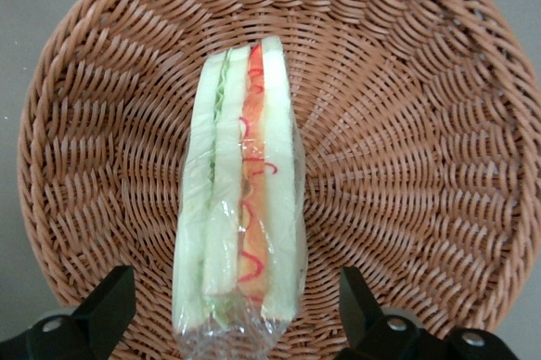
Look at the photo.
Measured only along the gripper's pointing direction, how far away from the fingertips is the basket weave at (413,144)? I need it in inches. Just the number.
2.9
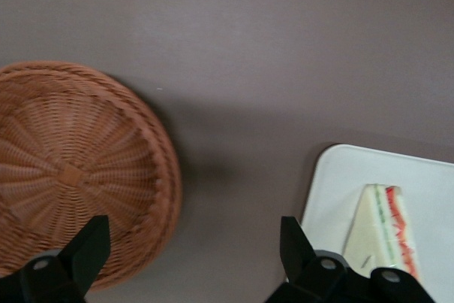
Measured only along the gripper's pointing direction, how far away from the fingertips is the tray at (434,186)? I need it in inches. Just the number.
9.2
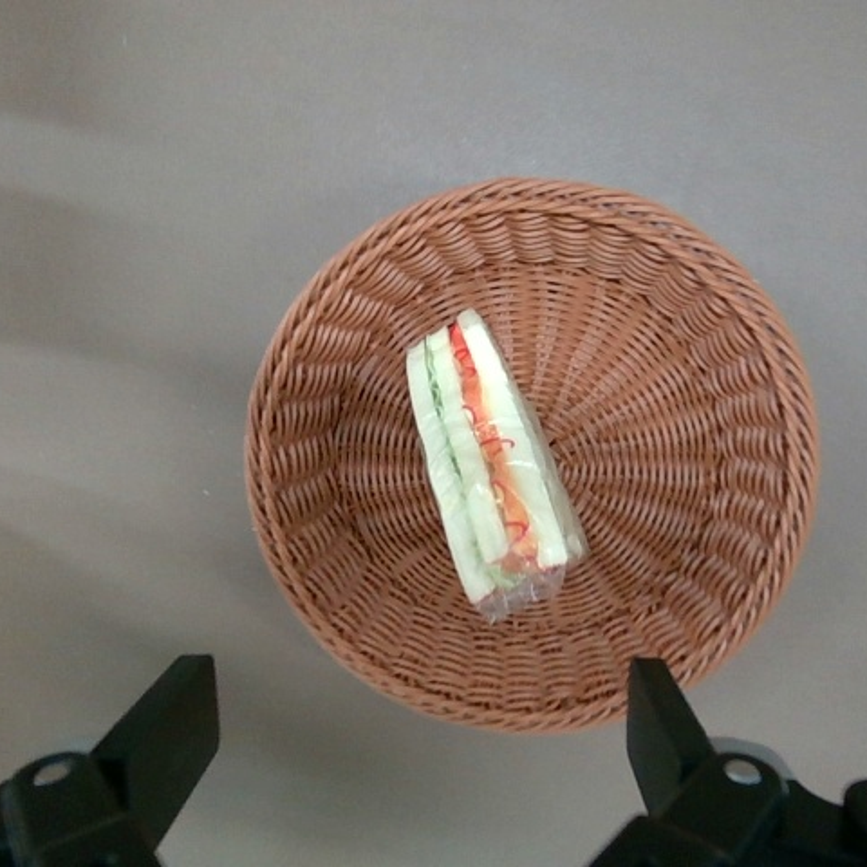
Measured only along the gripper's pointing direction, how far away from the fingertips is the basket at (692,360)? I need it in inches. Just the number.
9.2
